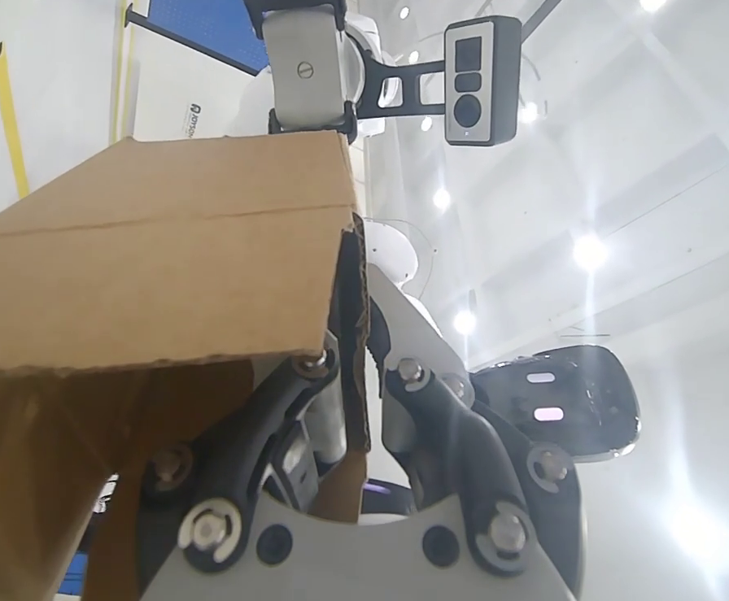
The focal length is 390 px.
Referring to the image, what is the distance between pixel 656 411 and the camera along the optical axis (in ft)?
12.215

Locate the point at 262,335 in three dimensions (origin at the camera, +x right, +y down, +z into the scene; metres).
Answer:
(-0.016, 0.006, 0.063)

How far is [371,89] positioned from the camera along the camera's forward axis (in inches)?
10.21

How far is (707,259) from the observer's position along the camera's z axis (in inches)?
141.73

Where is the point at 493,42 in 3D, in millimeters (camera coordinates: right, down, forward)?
(68, -135, 192)

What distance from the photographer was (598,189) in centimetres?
421.9

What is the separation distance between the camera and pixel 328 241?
0.081m

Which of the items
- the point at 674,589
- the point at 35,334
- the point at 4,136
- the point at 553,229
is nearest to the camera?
the point at 35,334

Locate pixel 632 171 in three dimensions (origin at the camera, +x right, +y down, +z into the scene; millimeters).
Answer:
(2869, -1374, 3991)

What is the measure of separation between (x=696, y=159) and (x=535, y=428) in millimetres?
4594

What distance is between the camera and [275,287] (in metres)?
0.070

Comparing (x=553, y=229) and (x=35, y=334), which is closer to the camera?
(x=35, y=334)

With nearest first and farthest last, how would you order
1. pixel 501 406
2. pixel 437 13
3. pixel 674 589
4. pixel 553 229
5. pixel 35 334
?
pixel 35 334 < pixel 501 406 < pixel 674 589 < pixel 553 229 < pixel 437 13

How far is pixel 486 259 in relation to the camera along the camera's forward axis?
511.0cm

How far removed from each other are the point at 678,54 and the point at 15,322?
539.5 centimetres

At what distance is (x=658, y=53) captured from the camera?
3680mm

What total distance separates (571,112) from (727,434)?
3.629 metres

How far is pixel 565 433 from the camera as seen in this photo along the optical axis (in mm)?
539

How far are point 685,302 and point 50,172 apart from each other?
209.94 inches

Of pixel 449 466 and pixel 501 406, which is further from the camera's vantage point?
pixel 501 406

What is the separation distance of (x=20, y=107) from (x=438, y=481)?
238.7 centimetres

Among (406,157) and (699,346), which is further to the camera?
(406,157)

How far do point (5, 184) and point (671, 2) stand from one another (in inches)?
228.75
